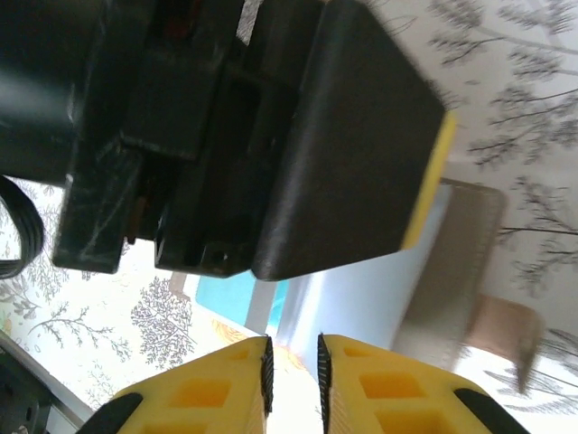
how far away is the spot at pixel <67, 36> from the spot at pixel <310, 165>
(Unit: inches) Roughly is fine. Number only.

2

Estimate the camera's range to the spot at pixel <345, 317>. (Unit: inches) Roughly is fine. Number only.

6

For this image, determine the depth of the spot at pixel <399, 407>. (Unit: inches) Roughly is fine. Number only.

2

What depth does the camera see the spot at pixel <219, 268> at? (Unit: inches) Roughly is fine. Number only.

3

